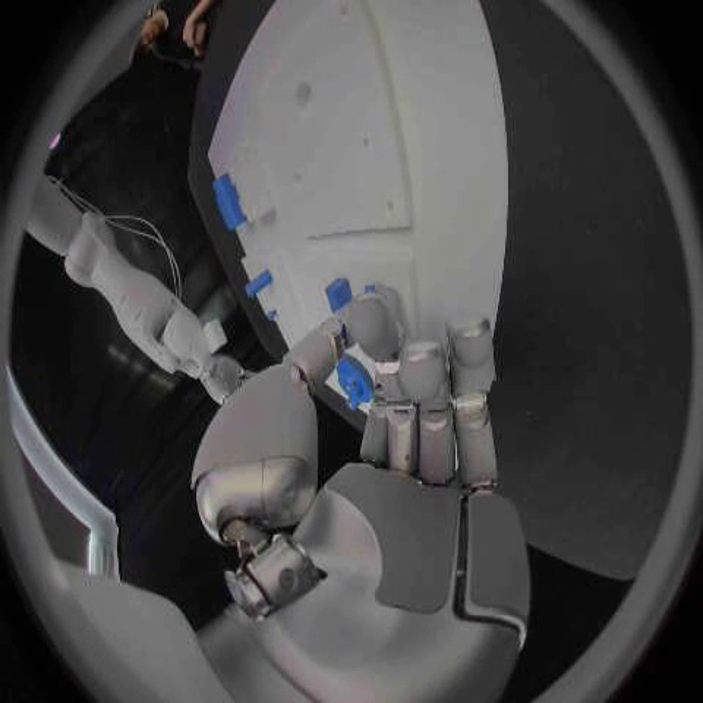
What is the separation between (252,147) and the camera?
14.6 cm

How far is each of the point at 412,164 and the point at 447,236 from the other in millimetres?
36

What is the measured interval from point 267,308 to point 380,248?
286 millimetres

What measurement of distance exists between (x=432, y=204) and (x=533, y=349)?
0.09 metres

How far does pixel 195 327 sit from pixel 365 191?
0.39 m

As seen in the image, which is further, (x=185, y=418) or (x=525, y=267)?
(x=185, y=418)

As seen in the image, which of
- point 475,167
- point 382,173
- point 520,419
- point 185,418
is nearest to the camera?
point 475,167

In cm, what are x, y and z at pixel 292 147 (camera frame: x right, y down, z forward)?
(-4.9, -12.6, 12.0)

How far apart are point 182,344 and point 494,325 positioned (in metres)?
0.45

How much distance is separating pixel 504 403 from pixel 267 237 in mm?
295

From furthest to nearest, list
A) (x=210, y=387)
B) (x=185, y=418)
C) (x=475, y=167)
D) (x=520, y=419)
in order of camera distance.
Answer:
(x=185, y=418) → (x=210, y=387) → (x=520, y=419) → (x=475, y=167)

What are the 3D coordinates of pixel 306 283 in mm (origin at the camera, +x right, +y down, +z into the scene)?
(-55, -62, 221)

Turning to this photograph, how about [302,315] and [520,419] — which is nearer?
[520,419]

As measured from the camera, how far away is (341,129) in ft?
0.29

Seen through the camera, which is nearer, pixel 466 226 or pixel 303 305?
pixel 466 226

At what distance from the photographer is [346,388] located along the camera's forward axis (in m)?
0.26

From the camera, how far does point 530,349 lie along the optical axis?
0.300 ft

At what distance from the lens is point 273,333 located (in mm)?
514

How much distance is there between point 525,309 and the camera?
0.09 meters

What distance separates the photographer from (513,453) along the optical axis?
0.14 metres

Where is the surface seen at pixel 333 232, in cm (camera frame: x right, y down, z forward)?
(-1.6, -7.2, 14.1)

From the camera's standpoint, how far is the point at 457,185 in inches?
3.06

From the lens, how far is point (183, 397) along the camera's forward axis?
1.07 m
